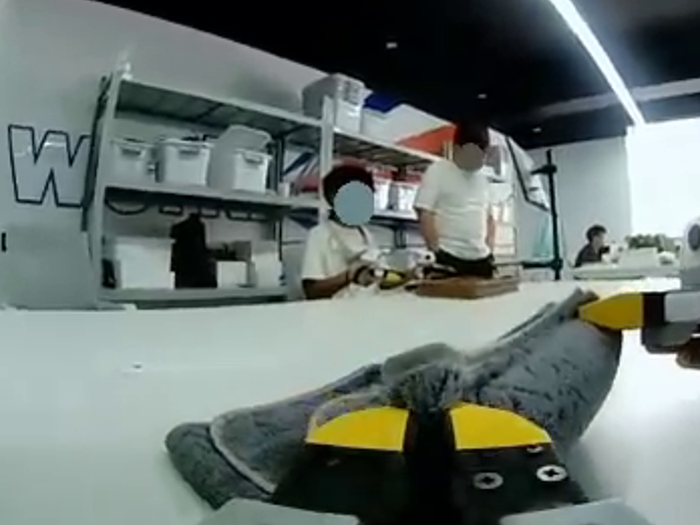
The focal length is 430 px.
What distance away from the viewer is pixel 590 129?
5.009m

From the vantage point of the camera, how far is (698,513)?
5.51 inches

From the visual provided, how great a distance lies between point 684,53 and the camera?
120.86 inches

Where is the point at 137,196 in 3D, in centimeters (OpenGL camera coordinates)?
(-140.0, 38.7, -251.5)

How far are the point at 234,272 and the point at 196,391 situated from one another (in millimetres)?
2373

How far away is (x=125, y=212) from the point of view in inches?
98.44

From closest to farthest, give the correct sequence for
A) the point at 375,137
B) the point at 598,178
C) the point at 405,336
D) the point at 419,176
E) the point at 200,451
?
the point at 200,451 → the point at 405,336 → the point at 375,137 → the point at 419,176 → the point at 598,178

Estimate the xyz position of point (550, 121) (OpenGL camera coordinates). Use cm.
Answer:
(281.7, 198.7, -533.6)

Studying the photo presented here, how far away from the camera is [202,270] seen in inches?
99.63

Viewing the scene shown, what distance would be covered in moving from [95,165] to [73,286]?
87.5cm

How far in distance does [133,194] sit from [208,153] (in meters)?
0.595

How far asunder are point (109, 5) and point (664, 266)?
4.494m

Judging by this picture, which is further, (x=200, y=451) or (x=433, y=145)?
(x=433, y=145)

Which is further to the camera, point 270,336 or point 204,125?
point 204,125

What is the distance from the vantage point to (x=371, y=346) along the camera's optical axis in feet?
2.262

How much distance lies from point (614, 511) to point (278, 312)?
1132 mm

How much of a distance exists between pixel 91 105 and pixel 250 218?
1.465 meters

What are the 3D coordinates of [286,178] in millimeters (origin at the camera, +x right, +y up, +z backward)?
(-512, 656, -3311)

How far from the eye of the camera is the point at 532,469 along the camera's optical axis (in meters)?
0.070

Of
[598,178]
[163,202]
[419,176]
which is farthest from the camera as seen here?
[598,178]

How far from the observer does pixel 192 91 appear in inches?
87.74

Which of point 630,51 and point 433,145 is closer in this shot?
point 630,51

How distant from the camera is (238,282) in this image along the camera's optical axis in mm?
2756
